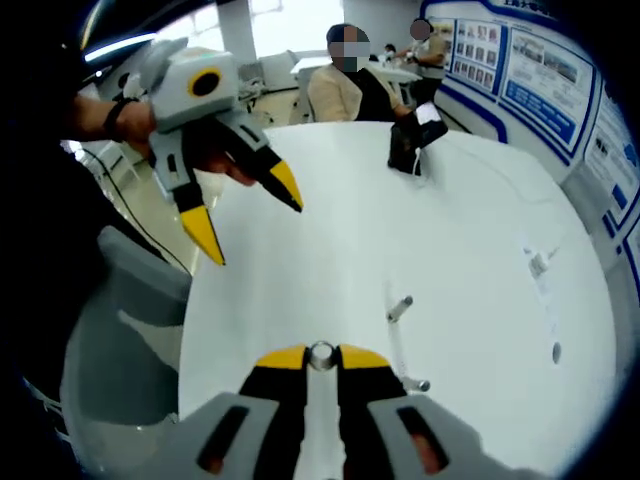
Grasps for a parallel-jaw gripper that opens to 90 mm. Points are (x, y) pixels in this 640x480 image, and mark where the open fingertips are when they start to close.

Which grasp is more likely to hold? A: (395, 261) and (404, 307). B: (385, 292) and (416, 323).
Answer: B

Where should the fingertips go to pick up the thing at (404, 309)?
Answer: [[388, 298], [410, 319]]

